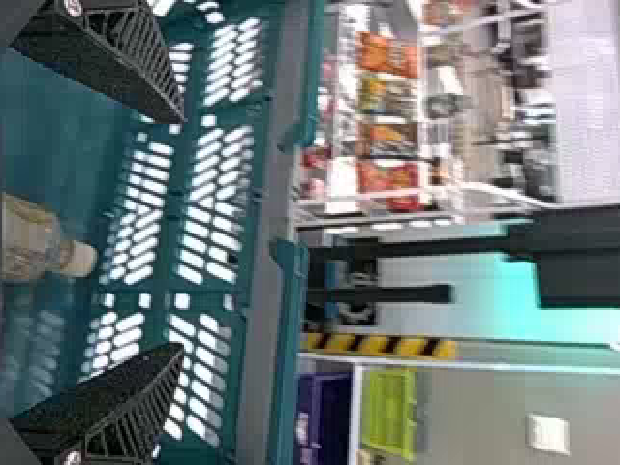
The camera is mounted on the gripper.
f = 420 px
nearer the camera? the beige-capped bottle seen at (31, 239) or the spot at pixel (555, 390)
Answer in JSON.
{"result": "beige-capped bottle seen at (31, 239)"}
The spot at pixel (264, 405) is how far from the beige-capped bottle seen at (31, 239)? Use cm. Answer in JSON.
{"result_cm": 19.4}
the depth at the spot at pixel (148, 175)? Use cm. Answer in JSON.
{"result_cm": 44.3}
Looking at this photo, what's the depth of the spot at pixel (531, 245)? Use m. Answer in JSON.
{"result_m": 1.094}
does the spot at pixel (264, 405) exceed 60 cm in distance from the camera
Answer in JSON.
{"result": false}
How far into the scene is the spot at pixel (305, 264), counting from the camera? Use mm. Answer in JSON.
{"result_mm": 327}
